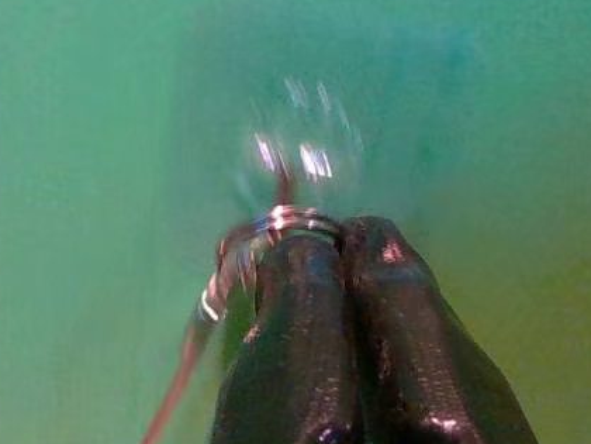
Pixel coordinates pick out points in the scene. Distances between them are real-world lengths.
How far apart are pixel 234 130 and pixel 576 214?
0.066 metres

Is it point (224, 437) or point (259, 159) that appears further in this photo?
point (259, 159)

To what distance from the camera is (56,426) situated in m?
0.130

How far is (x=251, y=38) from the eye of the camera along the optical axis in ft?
0.335

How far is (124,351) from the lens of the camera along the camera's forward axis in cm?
12.1

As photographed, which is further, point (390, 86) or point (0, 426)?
point (0, 426)

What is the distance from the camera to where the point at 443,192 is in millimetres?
107

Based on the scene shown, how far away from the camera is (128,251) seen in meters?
0.115

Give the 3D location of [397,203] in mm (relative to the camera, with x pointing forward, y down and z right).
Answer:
(108, -3, 19)

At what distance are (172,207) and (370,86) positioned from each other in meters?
0.044

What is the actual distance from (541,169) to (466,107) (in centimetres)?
1.8

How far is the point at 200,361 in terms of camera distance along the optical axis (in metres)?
0.120

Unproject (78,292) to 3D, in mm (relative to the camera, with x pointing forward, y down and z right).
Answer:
(119, 15, -45)

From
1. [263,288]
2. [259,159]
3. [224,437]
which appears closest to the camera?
[224,437]

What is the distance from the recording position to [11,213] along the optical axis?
4.57 inches

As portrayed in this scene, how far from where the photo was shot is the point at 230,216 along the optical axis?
4.44 inches
